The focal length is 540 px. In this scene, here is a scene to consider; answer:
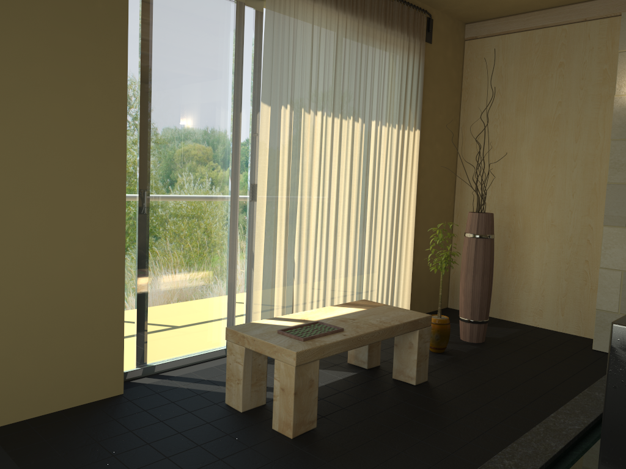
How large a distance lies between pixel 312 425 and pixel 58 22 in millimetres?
2183

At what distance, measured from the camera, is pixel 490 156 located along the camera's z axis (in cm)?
486

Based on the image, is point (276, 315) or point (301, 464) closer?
point (301, 464)

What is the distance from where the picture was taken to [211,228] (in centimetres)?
337

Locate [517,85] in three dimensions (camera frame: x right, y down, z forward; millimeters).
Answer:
(1761, -1211, 4667)

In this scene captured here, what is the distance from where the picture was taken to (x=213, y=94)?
3.29m

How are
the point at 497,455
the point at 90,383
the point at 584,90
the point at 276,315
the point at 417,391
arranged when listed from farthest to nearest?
the point at 584,90 → the point at 276,315 → the point at 417,391 → the point at 90,383 → the point at 497,455

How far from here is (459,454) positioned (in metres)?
2.36

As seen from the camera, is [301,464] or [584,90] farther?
[584,90]

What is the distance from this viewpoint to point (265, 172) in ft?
11.0

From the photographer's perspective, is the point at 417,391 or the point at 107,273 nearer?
the point at 107,273

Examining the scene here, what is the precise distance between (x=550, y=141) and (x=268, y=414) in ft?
10.8

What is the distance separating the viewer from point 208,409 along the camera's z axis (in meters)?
2.71

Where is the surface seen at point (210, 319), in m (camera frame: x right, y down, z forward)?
(-0.65, 0.59, 3.43)

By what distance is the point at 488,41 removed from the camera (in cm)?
484

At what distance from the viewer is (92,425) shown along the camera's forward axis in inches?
97.6

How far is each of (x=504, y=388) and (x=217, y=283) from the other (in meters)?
1.84

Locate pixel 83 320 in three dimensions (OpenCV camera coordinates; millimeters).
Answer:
(-1129, 466, 2666)

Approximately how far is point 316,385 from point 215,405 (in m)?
0.59

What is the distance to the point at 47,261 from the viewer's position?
2520mm

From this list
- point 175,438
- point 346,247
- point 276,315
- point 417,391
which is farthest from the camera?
point 346,247

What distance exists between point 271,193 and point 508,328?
7.94 feet

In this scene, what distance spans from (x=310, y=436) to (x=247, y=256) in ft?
4.76
